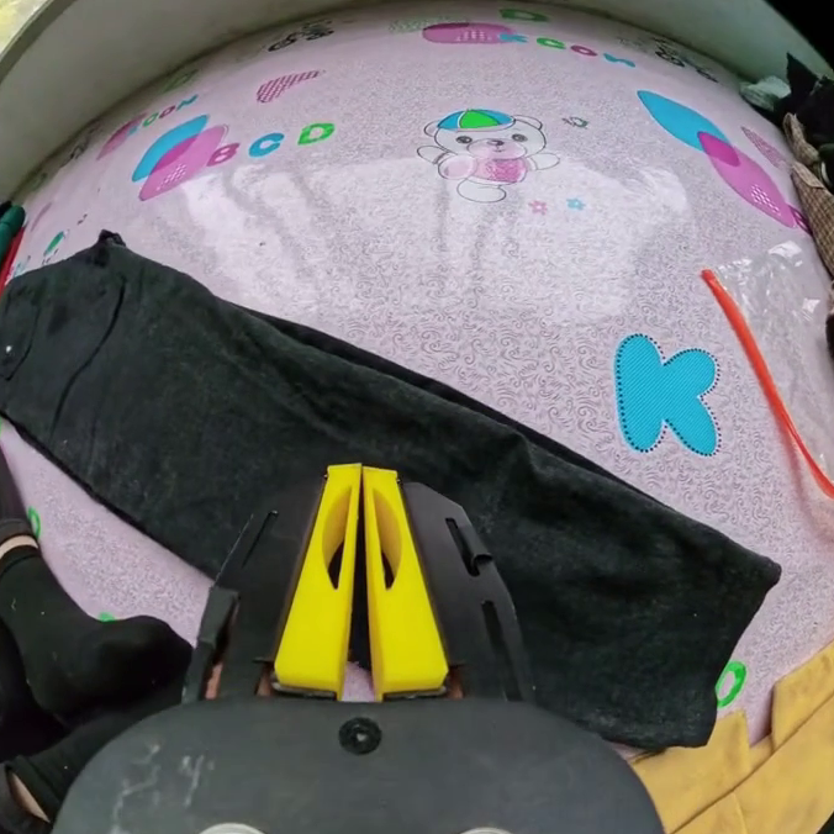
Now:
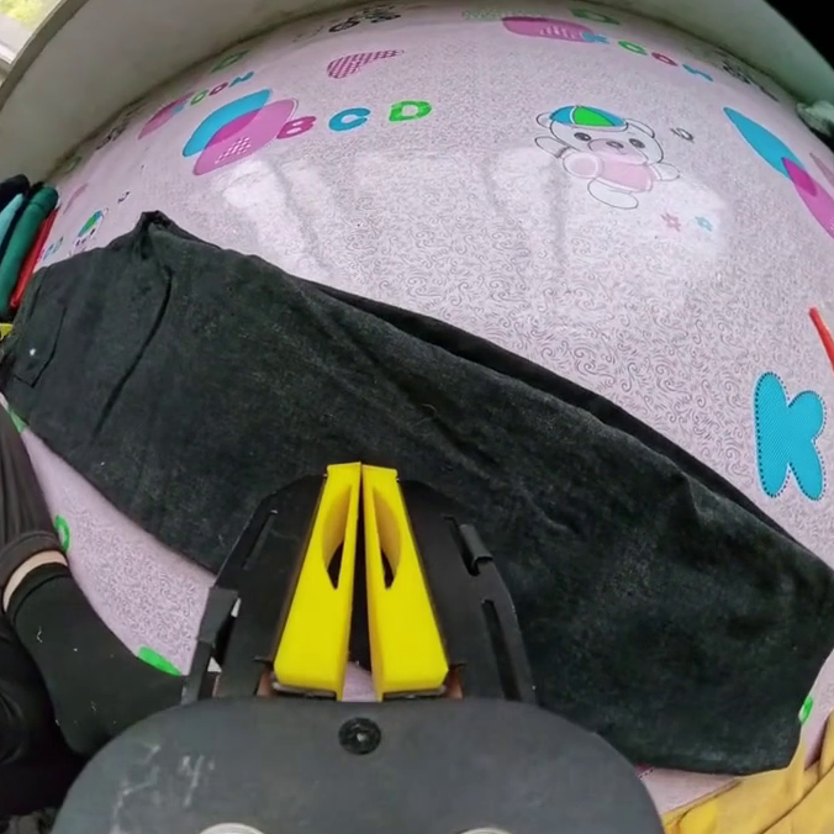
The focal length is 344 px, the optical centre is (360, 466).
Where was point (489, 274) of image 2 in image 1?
[356, 277]
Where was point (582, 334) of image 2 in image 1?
[430, 319]
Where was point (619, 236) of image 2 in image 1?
[480, 228]
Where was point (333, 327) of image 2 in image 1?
[235, 327]
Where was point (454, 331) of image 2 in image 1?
[318, 333]
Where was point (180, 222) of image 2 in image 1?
[129, 243]
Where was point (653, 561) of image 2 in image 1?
[498, 512]
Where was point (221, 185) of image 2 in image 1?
[160, 210]
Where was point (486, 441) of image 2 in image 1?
[341, 414]
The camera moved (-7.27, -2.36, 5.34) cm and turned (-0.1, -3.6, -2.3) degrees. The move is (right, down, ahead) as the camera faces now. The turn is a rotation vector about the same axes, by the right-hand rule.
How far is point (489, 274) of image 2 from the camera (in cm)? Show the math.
Same point in image 1: (356, 277)
Lens distortion: too large to triangulate
Depth by eye ≈ 21.7 cm
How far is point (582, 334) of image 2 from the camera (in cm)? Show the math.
Same point in image 1: (430, 319)
Lens distortion: too large to triangulate
Depth by eye ≈ 19.2 cm
